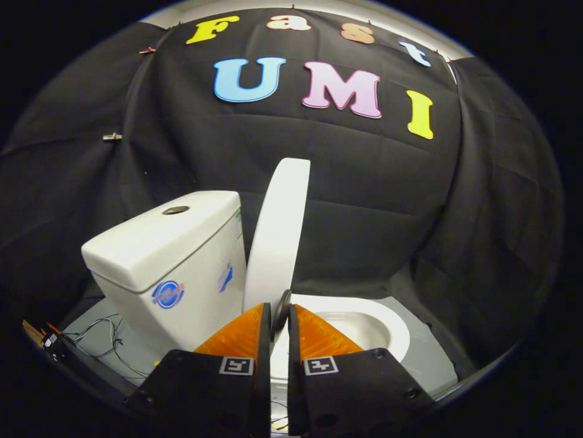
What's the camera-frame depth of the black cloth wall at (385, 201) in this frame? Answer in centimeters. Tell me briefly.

80.4 cm, roughly.

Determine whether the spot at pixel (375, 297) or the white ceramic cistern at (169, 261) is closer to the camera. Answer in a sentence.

The white ceramic cistern at (169, 261) is closest.

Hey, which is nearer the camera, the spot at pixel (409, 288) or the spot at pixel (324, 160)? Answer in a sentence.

The spot at pixel (324, 160) is closer.

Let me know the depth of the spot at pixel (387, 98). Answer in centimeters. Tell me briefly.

About 66.6 cm.

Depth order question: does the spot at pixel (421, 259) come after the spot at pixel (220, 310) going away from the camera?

yes

